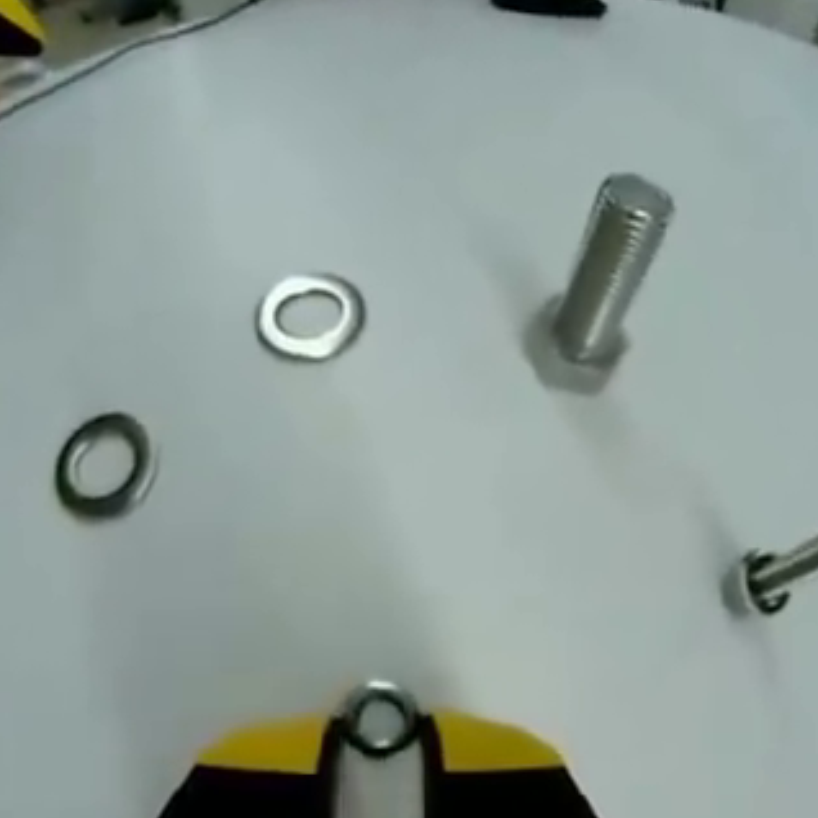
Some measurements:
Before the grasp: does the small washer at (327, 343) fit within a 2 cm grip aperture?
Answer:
No.
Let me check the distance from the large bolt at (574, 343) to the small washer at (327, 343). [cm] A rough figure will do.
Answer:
Around 8 cm.
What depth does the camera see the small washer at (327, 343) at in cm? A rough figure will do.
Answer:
17 cm.
